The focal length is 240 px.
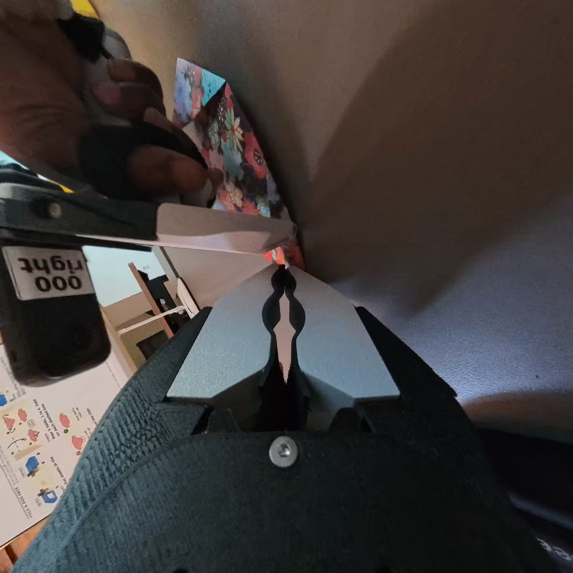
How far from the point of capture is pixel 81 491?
4.7cm

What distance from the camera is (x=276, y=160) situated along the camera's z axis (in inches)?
4.53

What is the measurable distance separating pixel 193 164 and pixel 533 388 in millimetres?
142

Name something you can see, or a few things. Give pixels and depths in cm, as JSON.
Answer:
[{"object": "paper", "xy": [235, 149], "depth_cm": 12.3}, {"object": "printed instruction sheet", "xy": [31, 449], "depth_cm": 39.1}, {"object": "grey table", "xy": [434, 155], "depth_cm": 6.5}]

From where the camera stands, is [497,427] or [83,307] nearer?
[497,427]

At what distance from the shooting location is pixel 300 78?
0.281 feet

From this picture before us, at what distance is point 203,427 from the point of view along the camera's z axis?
5.8cm

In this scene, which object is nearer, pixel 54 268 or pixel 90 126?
pixel 90 126

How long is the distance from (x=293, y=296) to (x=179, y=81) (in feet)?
0.490

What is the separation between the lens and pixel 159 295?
5.461 ft

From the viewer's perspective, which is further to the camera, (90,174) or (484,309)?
(90,174)

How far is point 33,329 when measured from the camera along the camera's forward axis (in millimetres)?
130

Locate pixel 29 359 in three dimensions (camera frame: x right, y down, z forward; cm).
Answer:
(-13.6, 3.8, 12.7)

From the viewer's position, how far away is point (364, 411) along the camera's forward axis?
0.198 feet

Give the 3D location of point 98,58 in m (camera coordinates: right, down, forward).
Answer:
(-0.092, -0.112, 0.118)

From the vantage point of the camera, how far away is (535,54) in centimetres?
4.5

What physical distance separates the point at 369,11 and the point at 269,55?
1.73 inches

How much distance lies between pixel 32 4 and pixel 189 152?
0.232 feet
